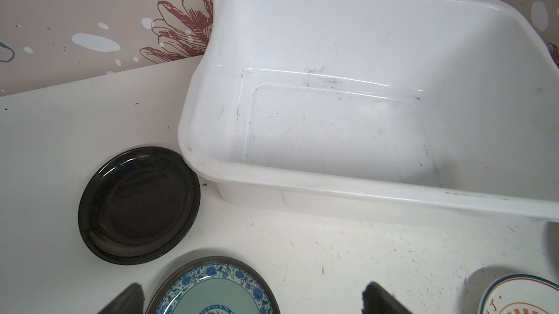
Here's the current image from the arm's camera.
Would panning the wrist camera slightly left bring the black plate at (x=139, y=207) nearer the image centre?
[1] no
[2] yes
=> [2] yes
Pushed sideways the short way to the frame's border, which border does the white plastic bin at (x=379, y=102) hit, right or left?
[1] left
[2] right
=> [2] right
